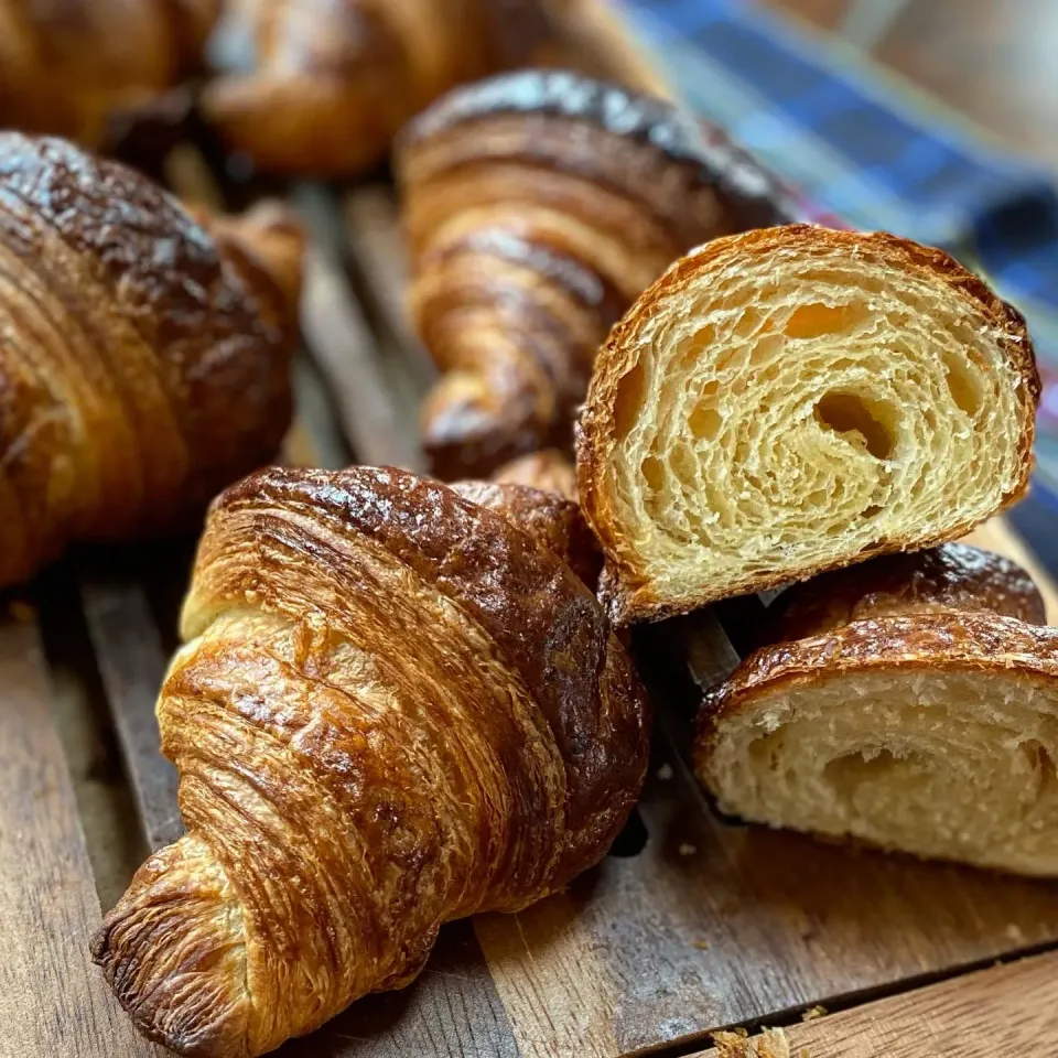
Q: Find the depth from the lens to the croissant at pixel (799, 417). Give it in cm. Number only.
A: 27.9
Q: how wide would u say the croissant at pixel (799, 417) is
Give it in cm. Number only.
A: 7.3
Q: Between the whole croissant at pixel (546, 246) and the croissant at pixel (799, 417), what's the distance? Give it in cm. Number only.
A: 11.1
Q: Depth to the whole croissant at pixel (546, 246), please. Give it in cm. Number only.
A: 37.5
